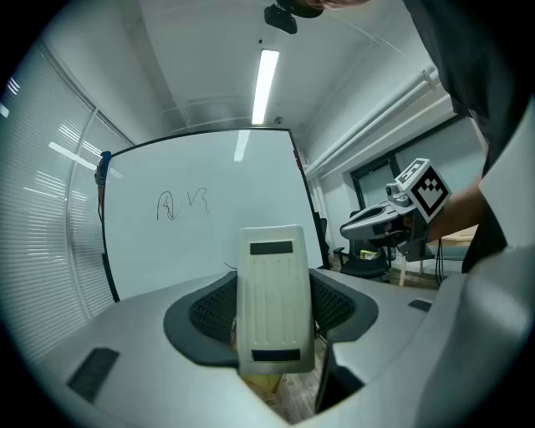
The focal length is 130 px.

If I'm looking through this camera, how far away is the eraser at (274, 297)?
Around 80 millimetres.
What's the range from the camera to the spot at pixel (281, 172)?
Around 703 millimetres.
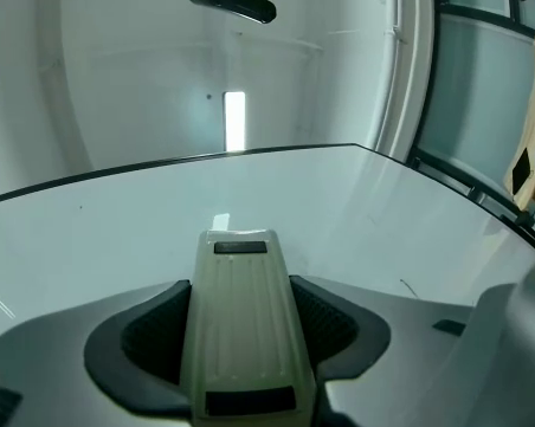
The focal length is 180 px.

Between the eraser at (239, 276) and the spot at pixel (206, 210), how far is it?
Around 95 millimetres.
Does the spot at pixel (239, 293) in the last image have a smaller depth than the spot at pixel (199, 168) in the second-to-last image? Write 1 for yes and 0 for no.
1
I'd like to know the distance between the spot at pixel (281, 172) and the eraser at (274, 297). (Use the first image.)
Around 690 millimetres.
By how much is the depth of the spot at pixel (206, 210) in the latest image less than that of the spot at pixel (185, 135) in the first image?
411 millimetres.
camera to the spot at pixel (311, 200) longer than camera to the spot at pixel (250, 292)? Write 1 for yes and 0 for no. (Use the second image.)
1
